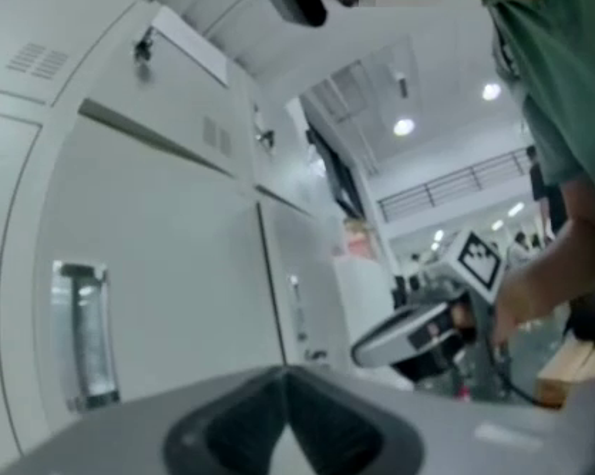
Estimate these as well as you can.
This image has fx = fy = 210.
How far does the camera sit from the spot at pixel (315, 278)? No need to be exact. Spell it out.
=> fifty centimetres
Estimate how far from the lens the spot at pixel (410, 138) is. No need to be exact. Spell it out.
=> five hundred ninety-four centimetres
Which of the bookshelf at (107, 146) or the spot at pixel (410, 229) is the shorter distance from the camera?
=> not found
